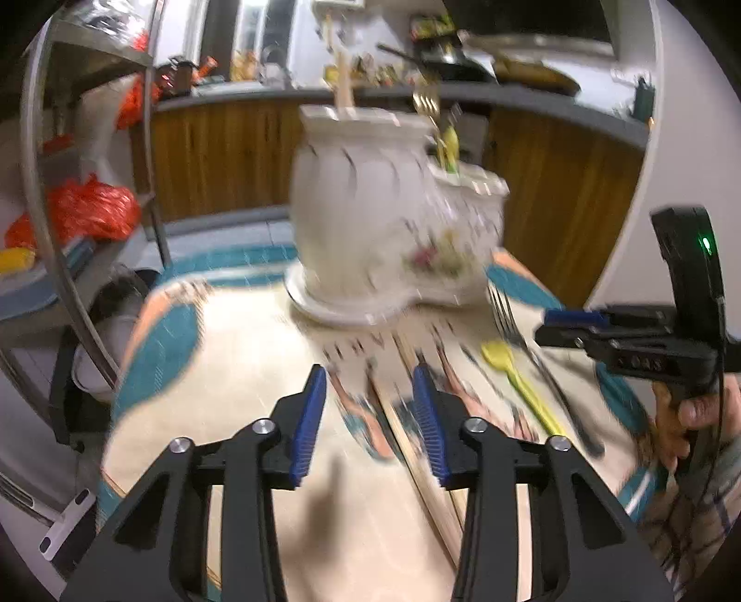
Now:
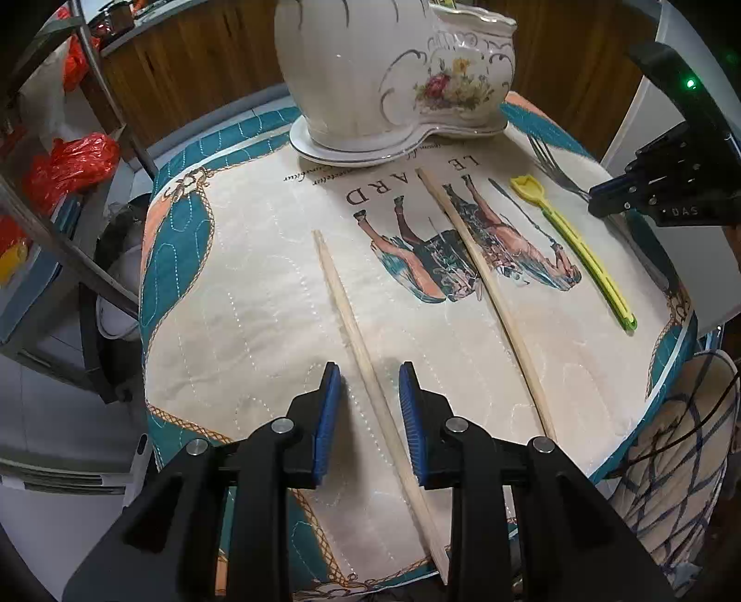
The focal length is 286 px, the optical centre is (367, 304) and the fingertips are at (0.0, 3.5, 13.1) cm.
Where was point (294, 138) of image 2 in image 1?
[289, 282]
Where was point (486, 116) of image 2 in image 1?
[467, 284]
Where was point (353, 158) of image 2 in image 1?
[336, 316]
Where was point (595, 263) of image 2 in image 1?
[552, 423]
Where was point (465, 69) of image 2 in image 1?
[451, 239]
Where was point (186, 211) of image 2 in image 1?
[181, 319]
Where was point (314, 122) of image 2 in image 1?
[308, 272]
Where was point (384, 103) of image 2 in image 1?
[371, 269]
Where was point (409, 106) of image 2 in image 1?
[394, 273]
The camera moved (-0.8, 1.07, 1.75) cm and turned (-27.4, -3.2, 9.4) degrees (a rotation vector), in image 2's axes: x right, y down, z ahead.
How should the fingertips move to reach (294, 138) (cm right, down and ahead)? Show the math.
In image 1: (289, 282)
Lens distortion: too large to triangulate
Estimated depth ≈ 17.8 cm
Right of the camera ≈ -5.3 cm
Down from the camera ≈ -12.0 cm
Offset = (right, down, depth) - fingertips = (-5.3, -12.0, 17.8) - (0.0, 3.5, 13.1) = (-5.3, -15.5, 4.7) cm
Between the fingers? no
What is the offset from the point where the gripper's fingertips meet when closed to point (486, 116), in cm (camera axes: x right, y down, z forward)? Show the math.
In image 1: (467, 284)
Lens distortion: too large to triangulate
Estimated depth ≈ 17.3 cm
Right of the camera ≈ 9.3 cm
Down from the camera ≈ -14.6 cm
Offset = (right, down, depth) - fingertips = (9.3, -14.6, 17.3) - (0.0, 3.5, 13.1) = (9.3, -18.1, 4.2) cm
Between the fingers? no
